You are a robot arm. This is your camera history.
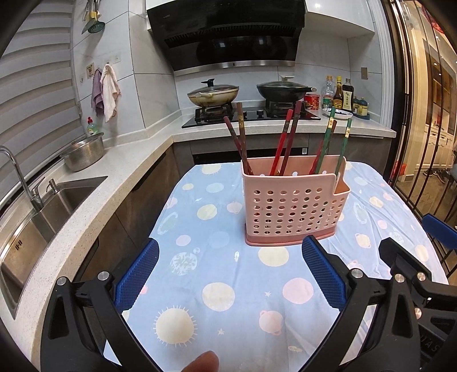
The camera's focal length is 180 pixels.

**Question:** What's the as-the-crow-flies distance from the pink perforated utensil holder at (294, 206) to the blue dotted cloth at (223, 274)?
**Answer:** My estimate is 160 mm.

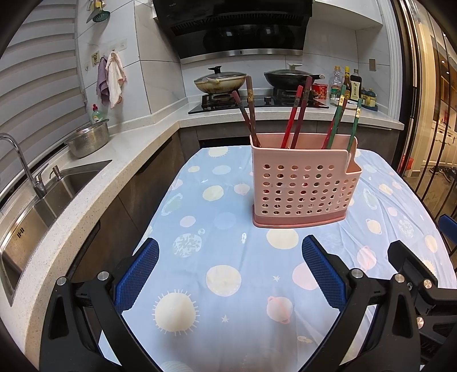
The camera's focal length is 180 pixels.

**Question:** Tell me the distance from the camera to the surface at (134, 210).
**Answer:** Its depth is about 487 mm.

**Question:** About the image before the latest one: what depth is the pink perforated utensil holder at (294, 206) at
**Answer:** Maybe 259 mm.

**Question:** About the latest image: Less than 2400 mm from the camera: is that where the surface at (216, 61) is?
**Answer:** yes

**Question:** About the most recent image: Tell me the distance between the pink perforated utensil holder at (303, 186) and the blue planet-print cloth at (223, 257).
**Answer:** About 162 mm, straight-line.

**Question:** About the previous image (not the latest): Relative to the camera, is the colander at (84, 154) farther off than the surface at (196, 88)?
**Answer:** no

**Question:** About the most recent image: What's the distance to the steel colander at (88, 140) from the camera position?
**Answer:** Somewhere near 606 mm.

